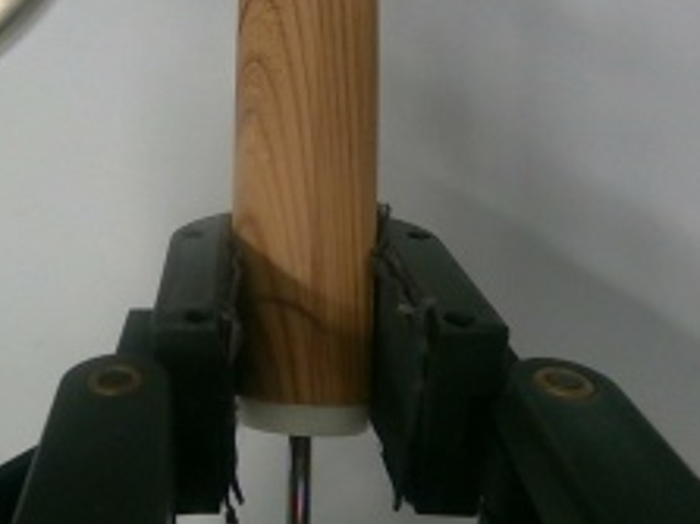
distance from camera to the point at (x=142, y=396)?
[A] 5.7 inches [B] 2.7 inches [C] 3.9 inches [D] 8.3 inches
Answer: [B]
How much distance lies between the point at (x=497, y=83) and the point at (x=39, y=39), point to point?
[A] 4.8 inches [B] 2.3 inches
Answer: [A]
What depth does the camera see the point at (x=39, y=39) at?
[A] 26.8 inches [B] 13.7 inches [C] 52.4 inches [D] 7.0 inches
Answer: [D]
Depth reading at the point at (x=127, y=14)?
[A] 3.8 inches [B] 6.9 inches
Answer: [B]
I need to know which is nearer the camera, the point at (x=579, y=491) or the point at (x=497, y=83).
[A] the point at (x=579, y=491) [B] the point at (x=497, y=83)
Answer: [A]
